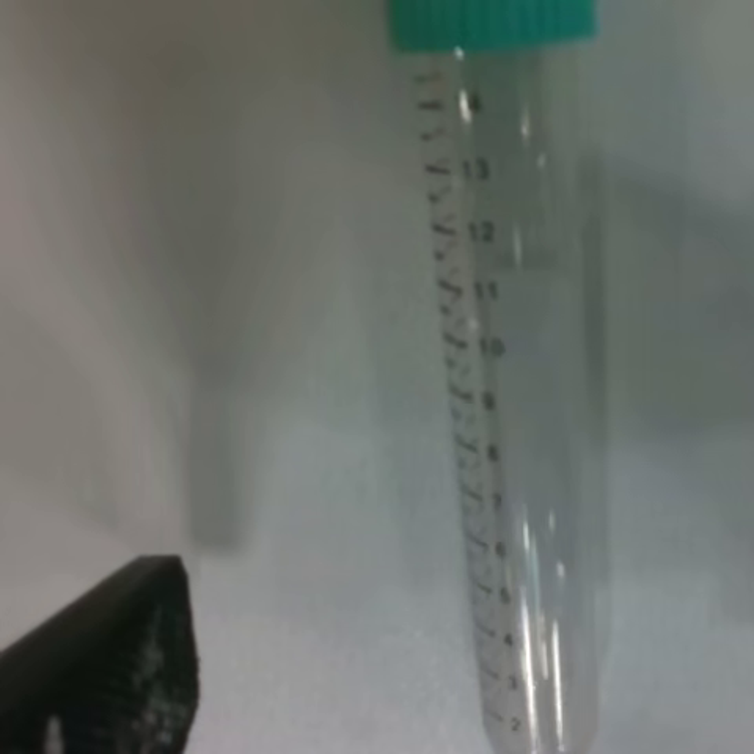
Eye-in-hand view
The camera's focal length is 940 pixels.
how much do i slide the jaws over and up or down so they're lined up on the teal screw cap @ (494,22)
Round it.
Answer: In the plane perpendicular to the gripper's axis, the tool must move to align with the teal screw cap @ (494,22) by 1 cm to the left and 7 cm up.
